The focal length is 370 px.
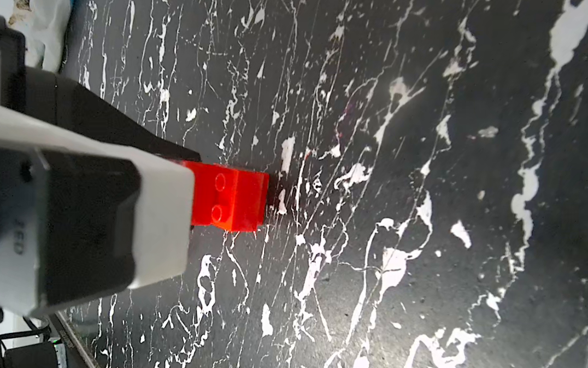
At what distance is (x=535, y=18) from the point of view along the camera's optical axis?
146 millimetres

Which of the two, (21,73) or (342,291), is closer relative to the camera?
(21,73)

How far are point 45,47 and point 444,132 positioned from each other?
54.9 cm

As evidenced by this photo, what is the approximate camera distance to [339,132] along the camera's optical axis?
0.671 ft

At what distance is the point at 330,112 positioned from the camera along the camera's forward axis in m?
0.209

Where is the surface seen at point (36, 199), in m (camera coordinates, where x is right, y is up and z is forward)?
(-0.054, -0.004, 0.079)

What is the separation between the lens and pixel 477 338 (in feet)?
0.475

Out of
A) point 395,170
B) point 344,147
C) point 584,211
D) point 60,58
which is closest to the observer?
point 584,211

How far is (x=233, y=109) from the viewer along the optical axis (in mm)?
270

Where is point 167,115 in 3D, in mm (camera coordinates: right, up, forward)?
(-109, 52, 333)

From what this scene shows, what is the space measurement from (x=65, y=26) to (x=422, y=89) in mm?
510

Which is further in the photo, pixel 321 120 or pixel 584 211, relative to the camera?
pixel 321 120

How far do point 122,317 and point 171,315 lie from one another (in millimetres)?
102

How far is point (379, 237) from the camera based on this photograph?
7.12 inches

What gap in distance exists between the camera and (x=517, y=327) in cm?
13.6

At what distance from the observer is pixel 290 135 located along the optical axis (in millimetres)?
229

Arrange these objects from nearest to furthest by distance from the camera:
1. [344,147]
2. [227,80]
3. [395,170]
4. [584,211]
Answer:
[584,211], [395,170], [344,147], [227,80]

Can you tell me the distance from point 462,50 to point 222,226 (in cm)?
14.0

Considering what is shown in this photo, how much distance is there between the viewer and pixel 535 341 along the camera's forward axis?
13.2 cm

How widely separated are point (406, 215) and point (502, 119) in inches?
2.09

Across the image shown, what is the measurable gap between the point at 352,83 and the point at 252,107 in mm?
79

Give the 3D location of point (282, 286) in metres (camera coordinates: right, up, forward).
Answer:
(-0.007, -0.060, 0.223)

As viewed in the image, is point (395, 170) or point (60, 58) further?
point (60, 58)
